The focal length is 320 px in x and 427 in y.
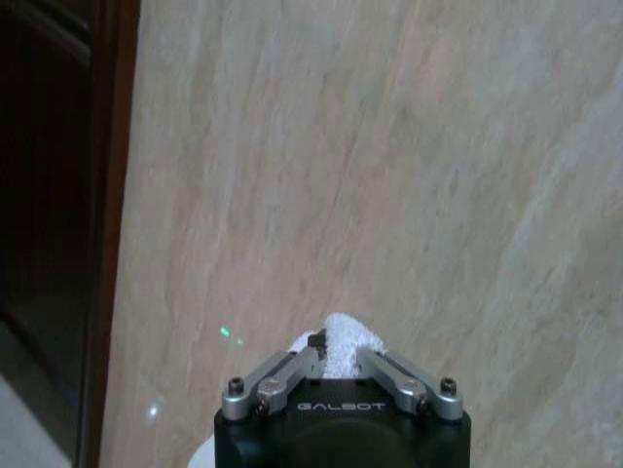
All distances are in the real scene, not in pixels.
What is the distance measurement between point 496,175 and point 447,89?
0.170 ft

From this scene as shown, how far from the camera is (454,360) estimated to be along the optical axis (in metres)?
0.230

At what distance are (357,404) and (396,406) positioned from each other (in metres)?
0.016

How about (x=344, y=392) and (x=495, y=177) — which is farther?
(x=495, y=177)

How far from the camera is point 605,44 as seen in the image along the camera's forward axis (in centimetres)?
16.8

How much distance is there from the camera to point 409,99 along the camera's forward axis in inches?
8.27

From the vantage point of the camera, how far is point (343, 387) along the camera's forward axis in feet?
0.476

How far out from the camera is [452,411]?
0.406 ft

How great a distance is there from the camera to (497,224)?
0.669 ft

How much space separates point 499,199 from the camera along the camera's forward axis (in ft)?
0.660

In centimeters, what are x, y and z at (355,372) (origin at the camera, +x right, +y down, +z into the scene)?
(2.2, 5.4, 17.0)

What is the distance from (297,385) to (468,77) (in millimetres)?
169

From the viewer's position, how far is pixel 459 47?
193mm

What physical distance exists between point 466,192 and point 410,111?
0.055m

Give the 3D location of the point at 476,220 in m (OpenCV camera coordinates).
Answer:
(0.107, -0.008, 0.208)

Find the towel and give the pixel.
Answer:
(343,341)
